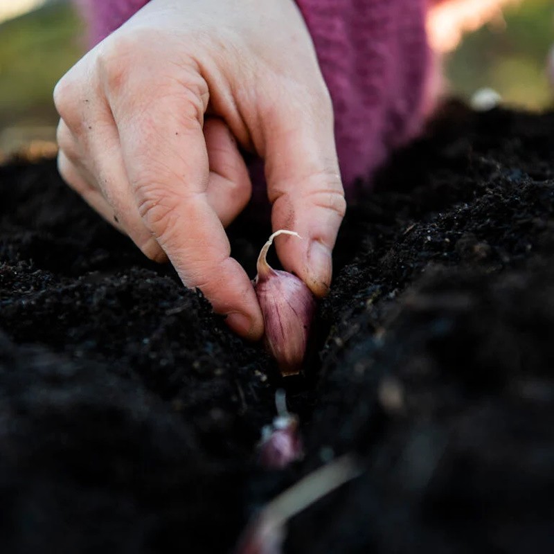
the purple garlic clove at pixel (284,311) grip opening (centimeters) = 1.5
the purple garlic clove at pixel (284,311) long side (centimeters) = 4.0
